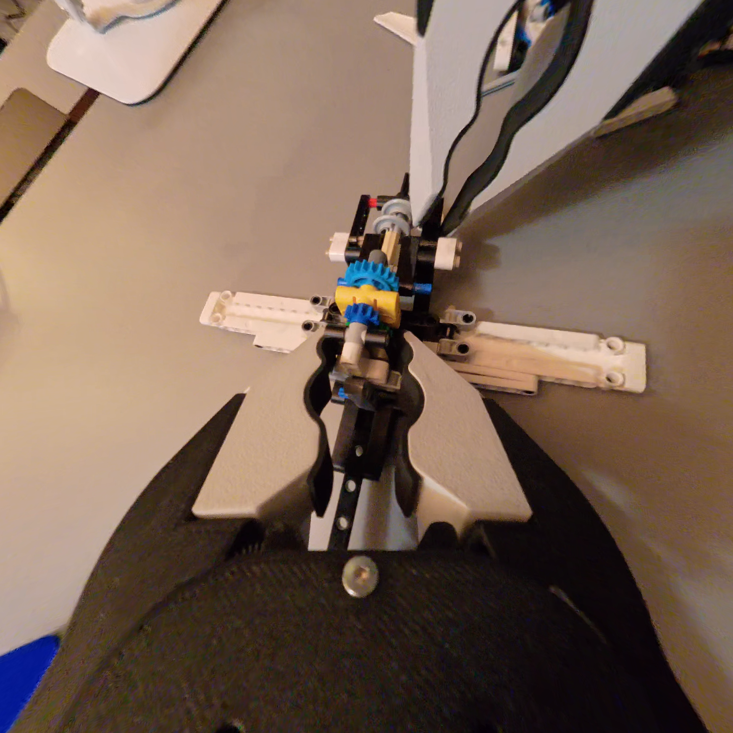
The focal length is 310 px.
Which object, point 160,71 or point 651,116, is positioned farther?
point 160,71

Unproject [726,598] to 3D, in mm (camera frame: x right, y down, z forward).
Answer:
(142, 91, 121)

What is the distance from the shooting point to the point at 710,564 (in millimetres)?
124

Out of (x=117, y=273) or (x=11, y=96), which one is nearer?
(x=117, y=273)

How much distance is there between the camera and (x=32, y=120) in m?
0.289

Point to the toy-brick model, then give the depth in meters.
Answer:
(368, 301), 0.117 meters

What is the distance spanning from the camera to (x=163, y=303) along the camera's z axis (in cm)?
21.3

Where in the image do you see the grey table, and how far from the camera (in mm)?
(159, 238), 226 mm

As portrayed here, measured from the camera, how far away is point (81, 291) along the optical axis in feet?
0.763

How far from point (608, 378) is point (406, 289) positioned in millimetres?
102

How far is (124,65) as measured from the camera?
26.6cm

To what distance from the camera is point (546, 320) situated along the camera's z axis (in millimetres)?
156

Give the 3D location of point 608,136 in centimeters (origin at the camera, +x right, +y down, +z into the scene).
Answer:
(13.1, -12.4, 16.6)

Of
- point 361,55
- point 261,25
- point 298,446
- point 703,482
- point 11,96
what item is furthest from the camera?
point 11,96

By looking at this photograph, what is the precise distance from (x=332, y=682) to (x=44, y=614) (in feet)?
0.868

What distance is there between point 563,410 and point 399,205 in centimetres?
12.3

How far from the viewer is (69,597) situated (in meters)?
0.185

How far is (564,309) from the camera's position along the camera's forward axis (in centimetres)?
15.5

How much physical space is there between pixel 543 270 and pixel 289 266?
147mm
